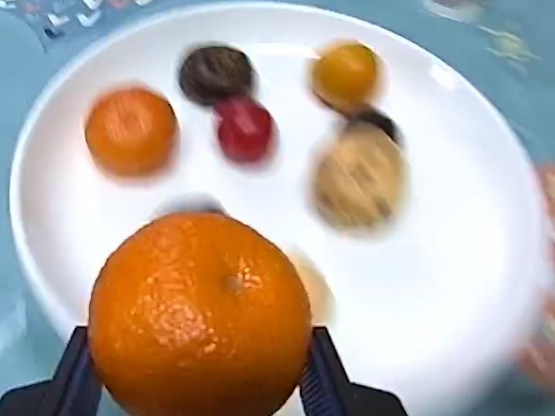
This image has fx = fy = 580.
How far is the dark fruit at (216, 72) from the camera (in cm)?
32.1
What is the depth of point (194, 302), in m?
0.098
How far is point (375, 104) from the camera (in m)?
0.321
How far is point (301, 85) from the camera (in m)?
0.328
